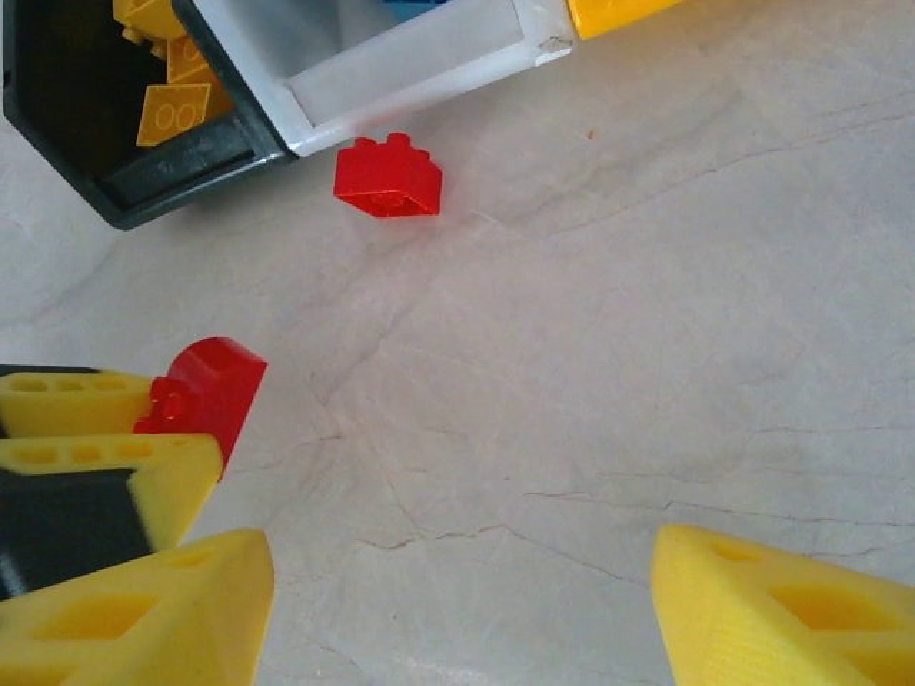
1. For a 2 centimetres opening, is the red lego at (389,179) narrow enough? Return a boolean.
False
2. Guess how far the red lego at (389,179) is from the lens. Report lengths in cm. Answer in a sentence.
The camera sees the red lego at (389,179) at a depth of 21 centimetres.
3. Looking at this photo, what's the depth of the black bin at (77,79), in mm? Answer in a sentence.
From the viewpoint of this photo, the black bin at (77,79) is 271 millimetres away.
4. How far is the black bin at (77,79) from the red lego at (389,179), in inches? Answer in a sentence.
In the real scene, the black bin at (77,79) and the red lego at (389,179) are separated by 7 inches, point to point.
